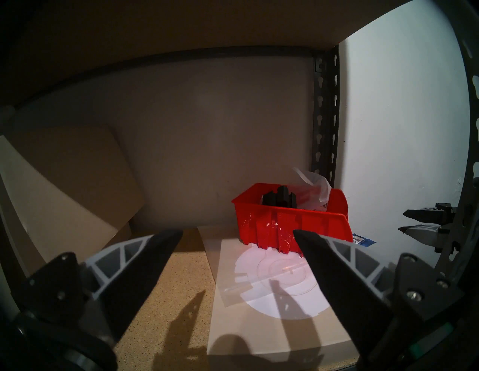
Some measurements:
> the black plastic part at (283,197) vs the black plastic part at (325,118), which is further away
the black plastic part at (325,118)
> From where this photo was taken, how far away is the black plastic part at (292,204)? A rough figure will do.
0.24 meters
